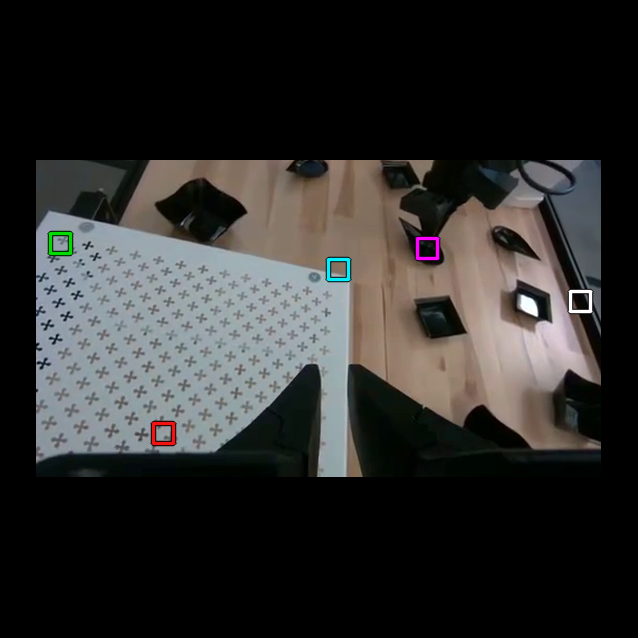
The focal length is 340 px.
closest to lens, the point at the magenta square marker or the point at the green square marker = the point at the green square marker
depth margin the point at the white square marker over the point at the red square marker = 40 centimetres
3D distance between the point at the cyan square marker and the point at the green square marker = 33 centimetres
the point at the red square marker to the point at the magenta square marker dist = 47 centimetres
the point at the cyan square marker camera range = 49 centimetres
